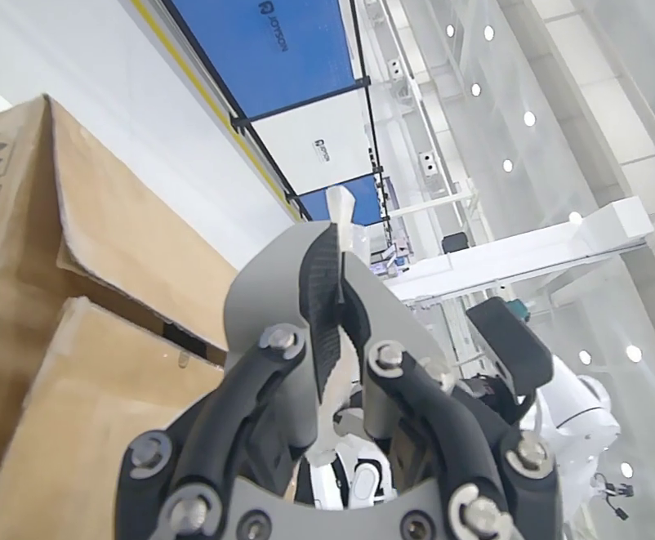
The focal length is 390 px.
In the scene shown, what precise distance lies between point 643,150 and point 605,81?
1.33 metres

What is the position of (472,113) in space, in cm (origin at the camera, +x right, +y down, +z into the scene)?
(319.8, -346.1, 834.8)

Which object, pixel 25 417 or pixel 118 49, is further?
pixel 118 49

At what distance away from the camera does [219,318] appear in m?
0.29

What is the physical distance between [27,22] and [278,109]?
2.03 meters

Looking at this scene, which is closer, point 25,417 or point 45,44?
point 25,417

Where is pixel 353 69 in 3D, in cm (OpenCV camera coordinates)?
(19.1, -148.5, 281.4)

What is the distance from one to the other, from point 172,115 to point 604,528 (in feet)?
30.69

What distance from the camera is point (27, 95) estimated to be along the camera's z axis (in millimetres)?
1108

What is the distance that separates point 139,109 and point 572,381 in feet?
6.34

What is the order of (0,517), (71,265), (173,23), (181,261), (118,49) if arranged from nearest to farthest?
(0,517), (71,265), (181,261), (118,49), (173,23)

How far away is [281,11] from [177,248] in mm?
2543

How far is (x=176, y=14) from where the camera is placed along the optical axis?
215.9 centimetres

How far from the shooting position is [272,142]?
340.4 centimetres

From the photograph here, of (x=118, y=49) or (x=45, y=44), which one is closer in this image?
(x=45, y=44)

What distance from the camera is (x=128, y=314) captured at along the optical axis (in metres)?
0.20

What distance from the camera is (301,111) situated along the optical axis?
311.8 cm

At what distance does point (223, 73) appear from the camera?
103.05 inches

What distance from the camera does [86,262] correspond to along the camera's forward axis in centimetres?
15.5

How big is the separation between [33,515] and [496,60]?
30.069 feet

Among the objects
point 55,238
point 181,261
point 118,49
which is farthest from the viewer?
point 118,49

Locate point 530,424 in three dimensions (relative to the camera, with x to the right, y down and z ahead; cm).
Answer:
(18.0, 13.8, 34.2)

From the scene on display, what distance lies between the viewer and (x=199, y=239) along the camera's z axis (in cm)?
33.3
